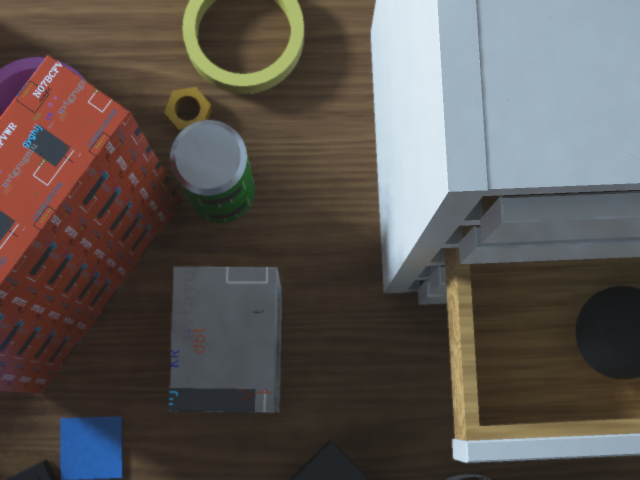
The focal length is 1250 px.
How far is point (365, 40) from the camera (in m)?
1.01
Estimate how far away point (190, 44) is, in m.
0.98
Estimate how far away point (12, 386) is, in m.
0.86
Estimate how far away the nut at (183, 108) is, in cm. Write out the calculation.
True size ≈ 3.4 cm
Endpoints: (166, 116), (205, 98)
Size in the image = sqrt((205 - 166)^2 + (116 - 98)^2) = 43 px
Depth = focal length * true size / size in the image = 1250 * 3.4 / 43 = 98.8 cm
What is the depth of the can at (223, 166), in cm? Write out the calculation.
True size ≈ 5.0 cm
Endpoints: (181, 187), (247, 155)
Size in the image = sqrt((247 - 181)^2 + (187 - 155)^2) = 73 px
Depth = focal length * true size / size in the image = 1250 * 5.0 / 73 = 85.6 cm
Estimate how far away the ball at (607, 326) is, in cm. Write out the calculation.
True size ≈ 5.2 cm
Endpoints: (607, 288), (607, 376)
Size in the image = 376 - 288 = 88 px
Depth = focal length * true size / size in the image = 1250 * 5.2 / 88 = 73.9 cm
